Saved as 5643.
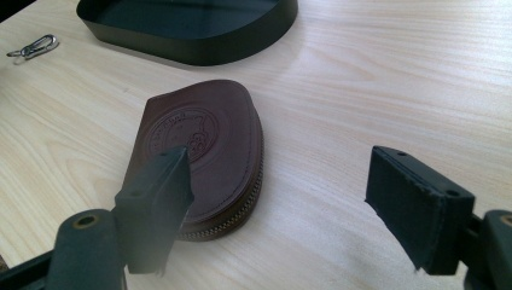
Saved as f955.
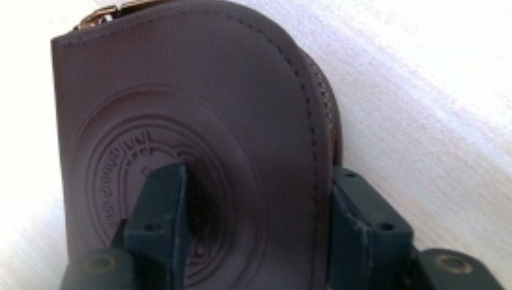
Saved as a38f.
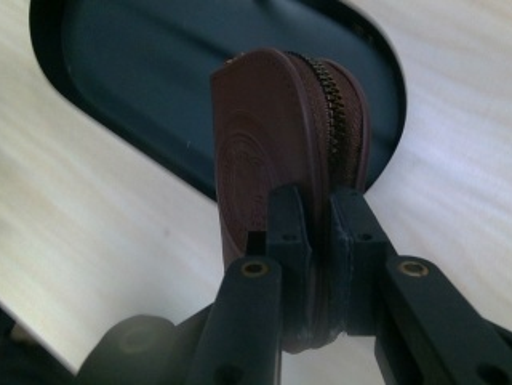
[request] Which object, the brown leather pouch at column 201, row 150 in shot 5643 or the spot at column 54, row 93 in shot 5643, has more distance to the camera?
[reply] spot at column 54, row 93 in shot 5643
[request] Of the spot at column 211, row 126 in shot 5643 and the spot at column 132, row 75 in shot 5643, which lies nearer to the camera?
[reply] spot at column 211, row 126 in shot 5643
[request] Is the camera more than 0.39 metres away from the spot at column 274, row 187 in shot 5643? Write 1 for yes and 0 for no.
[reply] 0
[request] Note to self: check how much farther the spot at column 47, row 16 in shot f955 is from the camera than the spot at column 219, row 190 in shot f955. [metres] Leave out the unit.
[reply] 0.040
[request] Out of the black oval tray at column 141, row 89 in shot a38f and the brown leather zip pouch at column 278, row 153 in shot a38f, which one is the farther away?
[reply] black oval tray
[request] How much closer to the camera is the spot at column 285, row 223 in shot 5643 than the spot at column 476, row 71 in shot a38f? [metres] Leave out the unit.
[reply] 0.064
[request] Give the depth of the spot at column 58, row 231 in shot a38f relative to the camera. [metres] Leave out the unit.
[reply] 0.312
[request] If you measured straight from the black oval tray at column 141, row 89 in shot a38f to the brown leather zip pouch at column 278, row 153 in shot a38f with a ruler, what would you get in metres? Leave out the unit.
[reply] 0.212
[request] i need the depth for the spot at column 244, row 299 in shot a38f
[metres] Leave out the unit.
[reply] 0.061
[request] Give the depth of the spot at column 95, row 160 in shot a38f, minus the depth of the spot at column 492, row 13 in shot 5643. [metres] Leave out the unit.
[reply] 0.094
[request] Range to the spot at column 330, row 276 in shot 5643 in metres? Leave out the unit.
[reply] 0.131
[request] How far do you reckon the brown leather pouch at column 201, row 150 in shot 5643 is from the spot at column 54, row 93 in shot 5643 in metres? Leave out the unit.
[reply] 0.230
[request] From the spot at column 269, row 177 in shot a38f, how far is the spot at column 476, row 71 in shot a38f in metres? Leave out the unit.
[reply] 0.184
